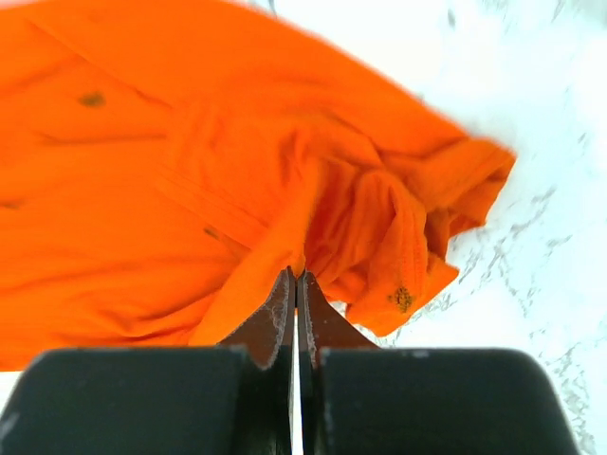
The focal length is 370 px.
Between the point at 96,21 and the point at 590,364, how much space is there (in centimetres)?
43.7

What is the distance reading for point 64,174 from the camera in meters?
0.285

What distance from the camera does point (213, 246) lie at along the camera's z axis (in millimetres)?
278

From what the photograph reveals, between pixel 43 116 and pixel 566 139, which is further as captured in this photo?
pixel 43 116

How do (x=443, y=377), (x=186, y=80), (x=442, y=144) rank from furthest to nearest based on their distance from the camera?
(x=186, y=80), (x=442, y=144), (x=443, y=377)

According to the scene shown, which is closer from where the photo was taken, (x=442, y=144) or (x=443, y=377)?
(x=443, y=377)

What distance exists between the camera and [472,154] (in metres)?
0.233

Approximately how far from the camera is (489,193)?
24.1 centimetres

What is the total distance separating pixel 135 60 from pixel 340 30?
0.151 m

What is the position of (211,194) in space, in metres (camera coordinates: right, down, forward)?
(-0.066, -0.025, 0.273)

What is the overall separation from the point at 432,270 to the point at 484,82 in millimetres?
137

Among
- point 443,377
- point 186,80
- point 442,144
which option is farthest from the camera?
point 186,80

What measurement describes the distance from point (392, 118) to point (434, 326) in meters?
0.151

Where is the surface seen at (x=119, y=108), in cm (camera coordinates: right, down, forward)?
(-13.7, -9.0, 27.6)

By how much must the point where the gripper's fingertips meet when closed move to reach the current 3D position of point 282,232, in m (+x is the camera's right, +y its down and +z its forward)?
(-0.010, -0.018, 0.075)

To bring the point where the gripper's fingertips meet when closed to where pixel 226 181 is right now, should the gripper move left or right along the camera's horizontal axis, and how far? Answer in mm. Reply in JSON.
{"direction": "left", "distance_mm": 53}

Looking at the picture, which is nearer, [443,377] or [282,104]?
[443,377]

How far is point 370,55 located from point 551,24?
121 millimetres

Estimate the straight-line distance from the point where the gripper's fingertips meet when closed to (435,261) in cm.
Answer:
11.4

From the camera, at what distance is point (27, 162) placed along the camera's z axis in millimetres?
288

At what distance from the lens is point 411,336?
27.1cm

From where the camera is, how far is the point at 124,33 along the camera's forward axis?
0.271 m

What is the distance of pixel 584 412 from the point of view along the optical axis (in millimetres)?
264

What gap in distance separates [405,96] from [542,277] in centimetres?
15.9

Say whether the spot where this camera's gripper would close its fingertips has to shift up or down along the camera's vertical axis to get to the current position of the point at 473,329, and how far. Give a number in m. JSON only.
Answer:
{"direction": "down", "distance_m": 0.052}

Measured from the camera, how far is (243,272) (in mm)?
225

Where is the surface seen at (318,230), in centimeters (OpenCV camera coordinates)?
(1.1, 0.2, 25.4)
